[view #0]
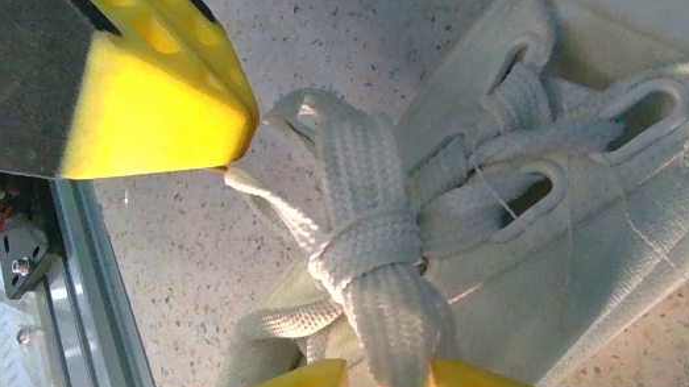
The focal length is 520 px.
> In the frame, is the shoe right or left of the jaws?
right
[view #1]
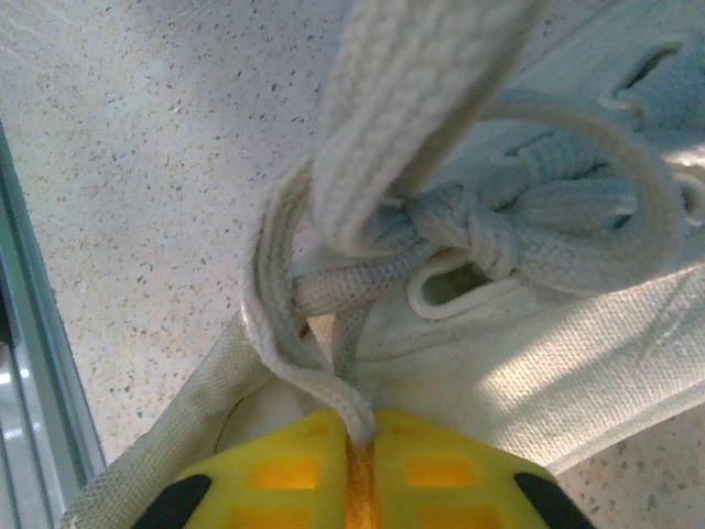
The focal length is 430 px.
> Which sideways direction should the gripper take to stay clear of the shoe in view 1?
left
